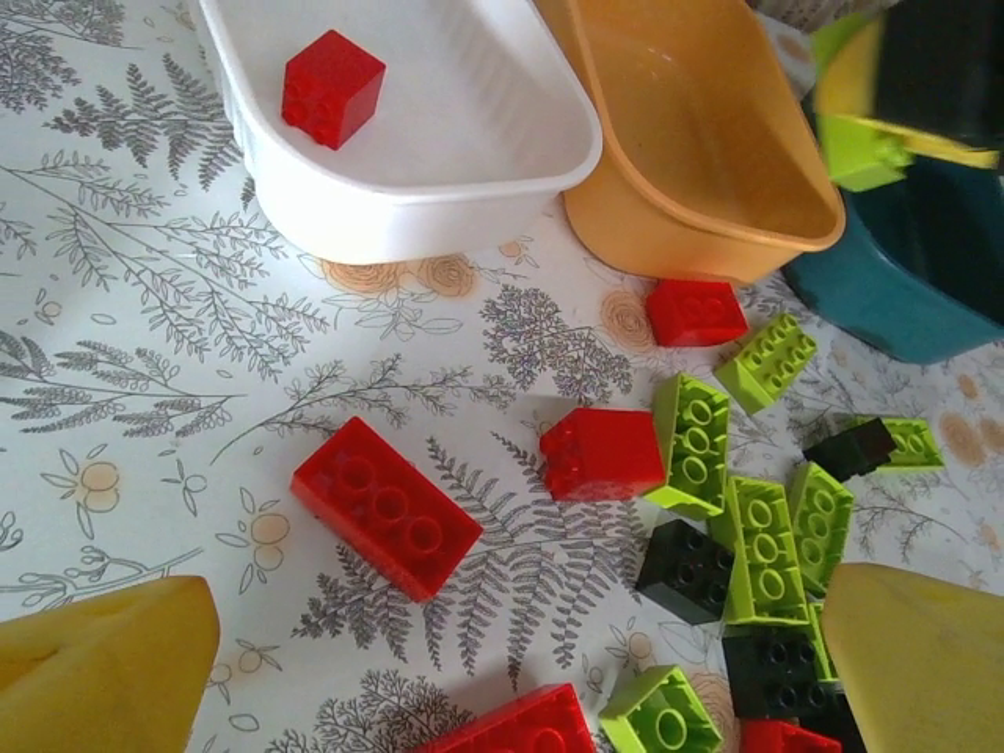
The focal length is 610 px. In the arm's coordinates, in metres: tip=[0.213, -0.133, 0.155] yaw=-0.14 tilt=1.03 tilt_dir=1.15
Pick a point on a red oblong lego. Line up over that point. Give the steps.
Red oblong lego: pixel (356, 485)
Going straight down, the gripper lands at: (346, 671)
Gap right in the image ≈ -0.007 m
Gap up in the image ≈ 0.058 m
Image right, in the arm's axes = (cos(yaw), sin(yaw)) = (cos(-0.14), sin(-0.14)) = (0.990, -0.140)
Image up, in the arm's axes = (-sin(yaw), cos(yaw)) = (0.140, 0.990)
Move = gap right × image right + gap up × image up = -0.007 × (0.990, -0.140) + 0.058 × (0.140, 0.990) = (0.001, 0.058) m
Goal = tip + move = (0.213, -0.133) + (0.001, 0.058) = (0.214, -0.075) m
Distance to move = √(0.001² + 0.058²) = 0.058 m
Already lined up (within 0.02 m)? 0.058 ≥ 0.02, so no
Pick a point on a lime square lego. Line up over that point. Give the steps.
Lime square lego: pixel (653, 714)
Going straight down, the gripper lands at: (346, 671)
Gap right in the image ≈ 0.109 m
Gap up in the image ≈ -0.014 m
Image right, in the arm's axes = (cos(yaw), sin(yaw)) = (cos(-0.14), sin(-0.14)) = (0.990, -0.140)
Image up, in the arm's axes = (-sin(yaw), cos(yaw)) = (0.140, 0.990)
Move = gap right × image right + gap up × image up = 0.109 × (0.990, -0.140) + (-0.014) × (0.140, 0.990) = (0.106, -0.029) m
Goal = tip + move = (0.213, -0.133) + (0.106, -0.029) = (0.319, -0.162) m
Distance to move = √(0.106² + (-0.029)²) = 0.110 m
Already lined up (within 0.02 m)? 0.110 ≥ 0.02, so no
